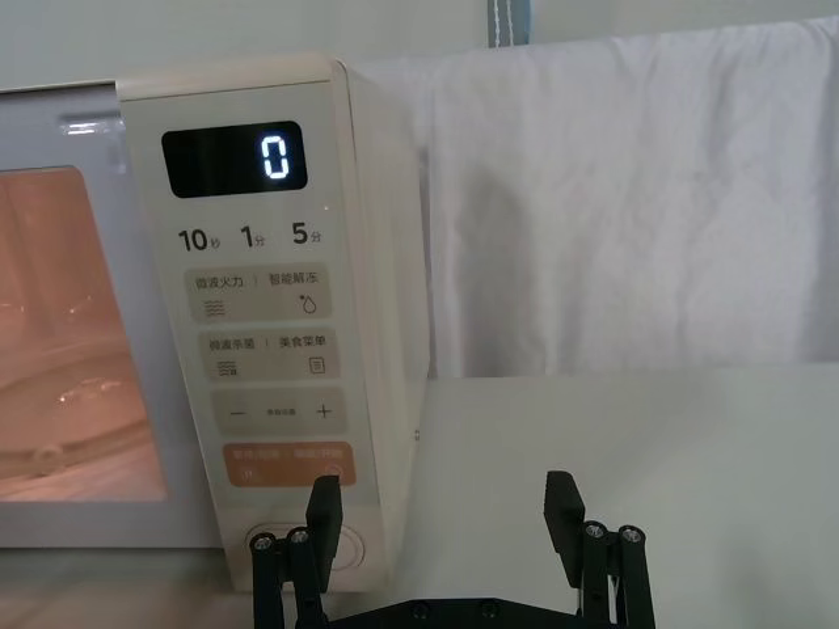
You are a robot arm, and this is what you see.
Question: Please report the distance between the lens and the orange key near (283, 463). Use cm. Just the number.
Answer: 22.8

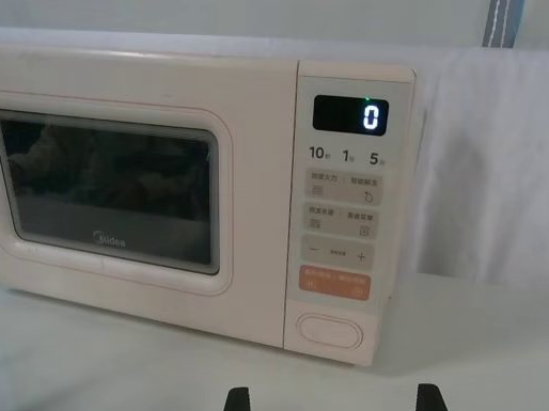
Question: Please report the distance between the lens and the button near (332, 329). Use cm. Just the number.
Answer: 35.7

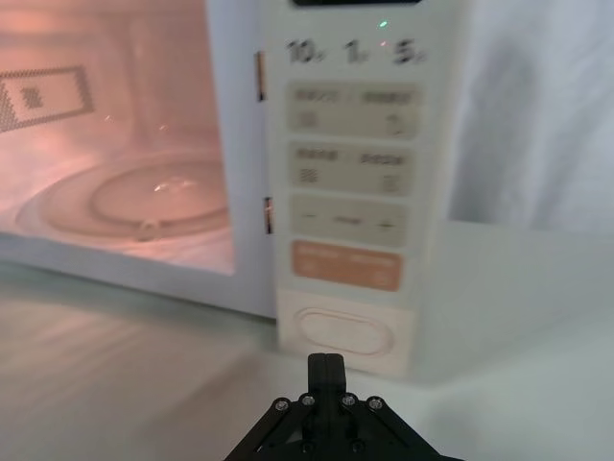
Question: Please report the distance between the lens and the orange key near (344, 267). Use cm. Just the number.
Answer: 19.8

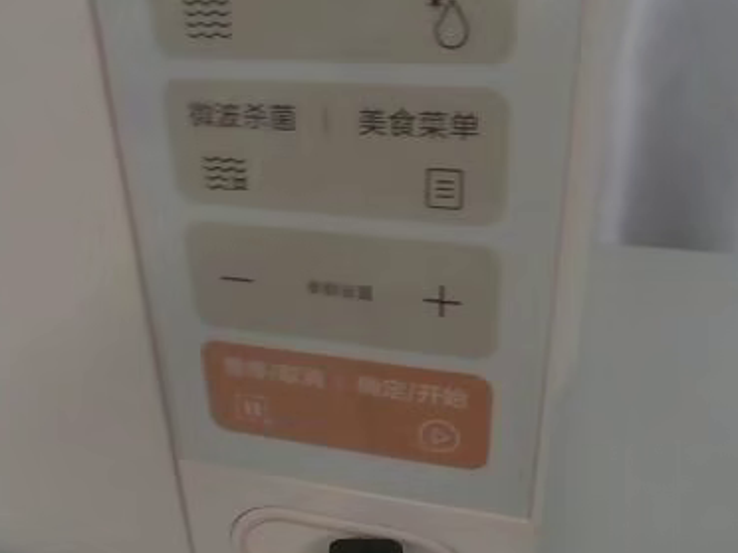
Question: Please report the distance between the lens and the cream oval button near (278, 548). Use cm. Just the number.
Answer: 18.2

